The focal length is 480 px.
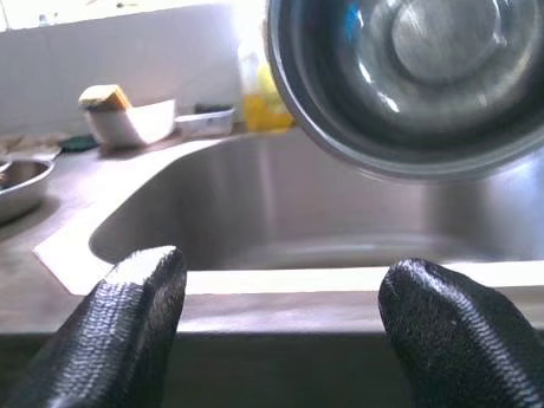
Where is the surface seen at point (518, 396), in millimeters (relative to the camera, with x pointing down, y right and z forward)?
(24, 30, 59)

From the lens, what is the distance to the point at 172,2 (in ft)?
2.370

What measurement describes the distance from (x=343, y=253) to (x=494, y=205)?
0.689 feet

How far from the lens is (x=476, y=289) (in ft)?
0.264

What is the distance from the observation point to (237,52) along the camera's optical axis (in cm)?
72.6

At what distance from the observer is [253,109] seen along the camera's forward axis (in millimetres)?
688

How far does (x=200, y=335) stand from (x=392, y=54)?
159 millimetres

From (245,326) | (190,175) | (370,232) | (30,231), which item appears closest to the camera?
(245,326)

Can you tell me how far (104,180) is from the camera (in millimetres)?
533

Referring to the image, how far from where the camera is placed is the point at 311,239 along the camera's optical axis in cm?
72.0

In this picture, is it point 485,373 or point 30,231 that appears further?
point 30,231

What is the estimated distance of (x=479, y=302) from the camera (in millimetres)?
76

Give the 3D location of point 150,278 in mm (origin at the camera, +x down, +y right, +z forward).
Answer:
(12, -20, 78)

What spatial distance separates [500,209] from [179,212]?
1.289 ft

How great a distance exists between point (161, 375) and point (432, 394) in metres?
0.046

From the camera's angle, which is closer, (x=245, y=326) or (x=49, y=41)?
(x=245, y=326)

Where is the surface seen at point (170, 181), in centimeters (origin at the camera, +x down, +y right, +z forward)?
(-2.7, -12.1, 57.6)

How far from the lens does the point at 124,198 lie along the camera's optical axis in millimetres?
462

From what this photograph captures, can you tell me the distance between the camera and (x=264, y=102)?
67.8 centimetres

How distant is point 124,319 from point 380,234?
665 millimetres

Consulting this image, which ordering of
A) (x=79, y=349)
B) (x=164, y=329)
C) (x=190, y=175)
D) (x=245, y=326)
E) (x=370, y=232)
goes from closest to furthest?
(x=79, y=349)
(x=164, y=329)
(x=245, y=326)
(x=190, y=175)
(x=370, y=232)

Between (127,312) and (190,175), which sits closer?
(127,312)

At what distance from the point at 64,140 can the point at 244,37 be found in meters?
0.325
